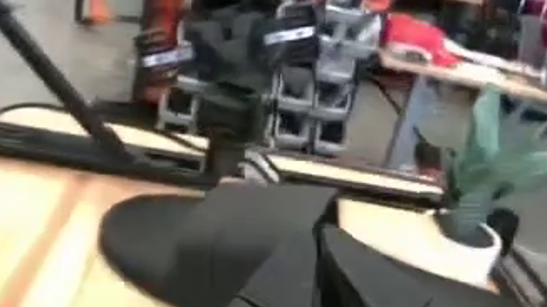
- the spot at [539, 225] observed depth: 2.91 metres
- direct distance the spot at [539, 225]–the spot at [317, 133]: 1.38 metres
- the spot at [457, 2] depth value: 3.66 metres
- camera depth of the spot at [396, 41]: 2.38 metres
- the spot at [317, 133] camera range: 2.47 metres
